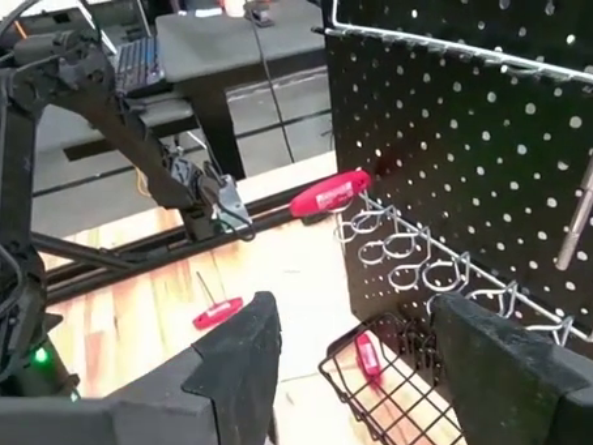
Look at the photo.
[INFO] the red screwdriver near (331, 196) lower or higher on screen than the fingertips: higher
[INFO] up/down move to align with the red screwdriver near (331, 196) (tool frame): down 1.6 in
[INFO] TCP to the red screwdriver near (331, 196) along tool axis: 10.3 in
